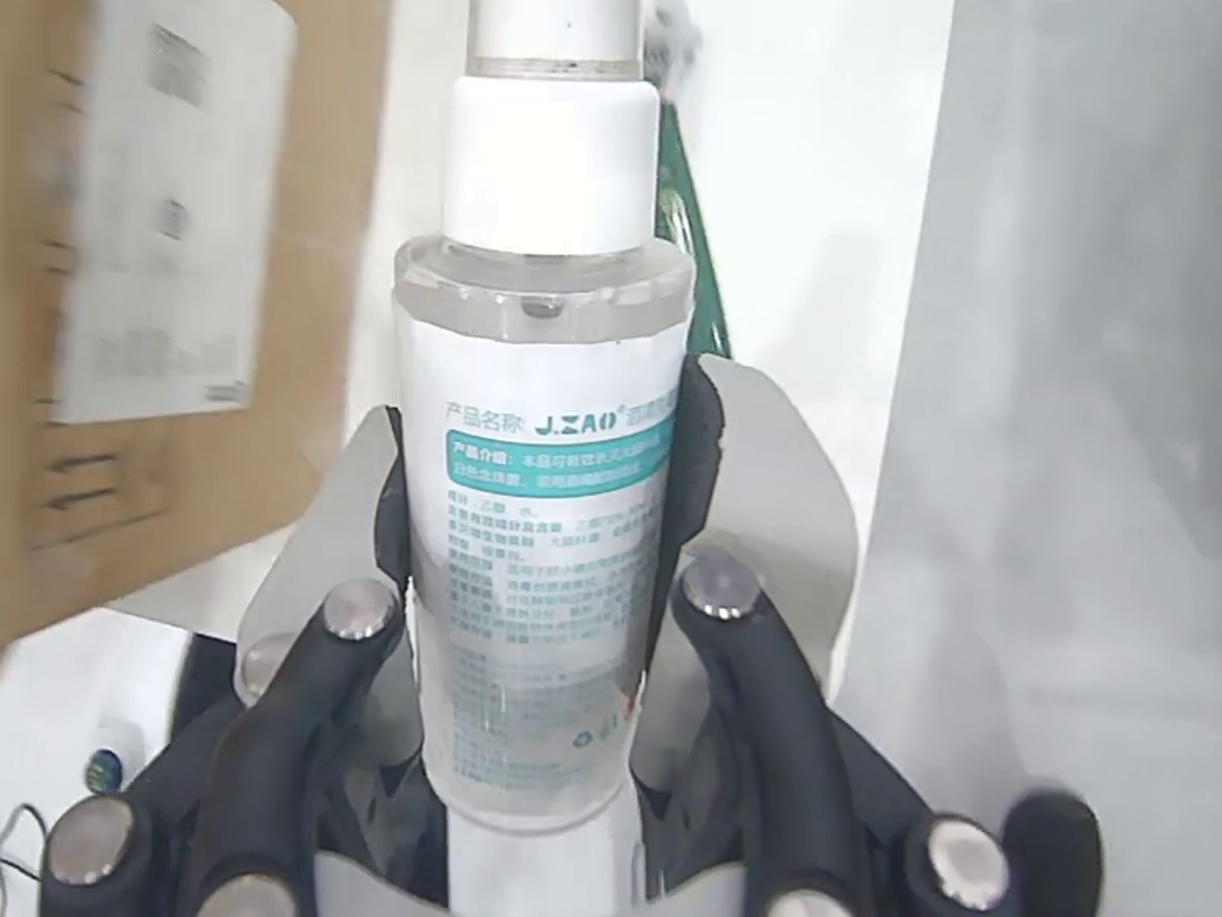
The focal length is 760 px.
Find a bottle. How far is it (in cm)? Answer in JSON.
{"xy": [543, 318], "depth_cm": 9.0}
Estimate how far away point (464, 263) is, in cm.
9.5
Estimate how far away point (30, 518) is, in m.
0.185
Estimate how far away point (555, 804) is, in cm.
12.3
